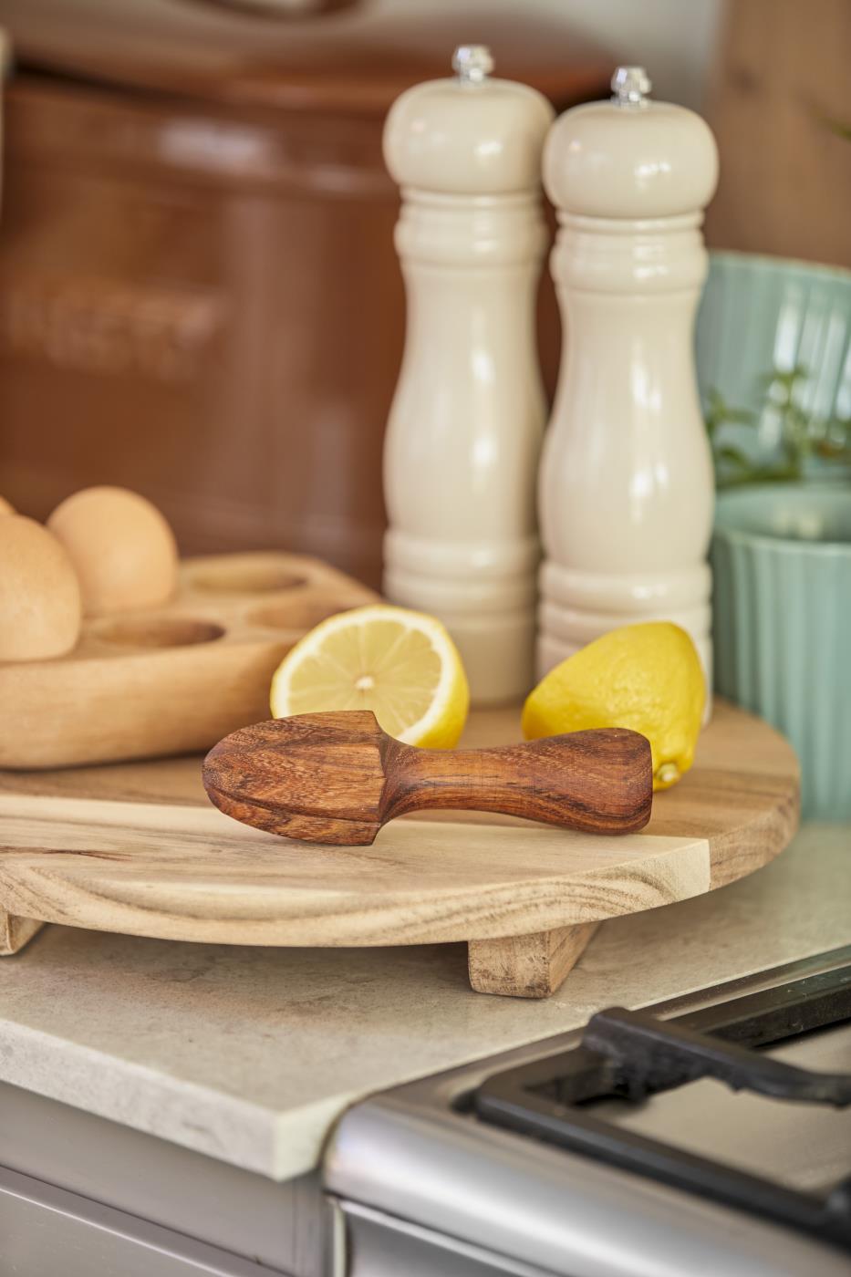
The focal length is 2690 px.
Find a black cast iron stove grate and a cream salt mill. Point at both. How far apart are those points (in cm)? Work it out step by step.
Black cast iron stove grate: pixel (672, 1065), depth ≈ 69.9 cm
Cream salt mill: pixel (467, 367), depth ≈ 91.0 cm
Gap across the image ≈ 20.9 cm
Depth gap = 91.0 − 69.9 = 21.1 cm
Distance = √(gap across the image² + depth gap²) = √(20.9² + 21.1²) = 29.7 cm
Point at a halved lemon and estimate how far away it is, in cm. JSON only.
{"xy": [378, 674], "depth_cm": 84.8}
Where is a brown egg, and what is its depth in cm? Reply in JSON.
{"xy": [117, 549], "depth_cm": 89.7}
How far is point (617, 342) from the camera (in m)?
0.869
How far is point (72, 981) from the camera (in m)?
0.777
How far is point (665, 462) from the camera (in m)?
0.880
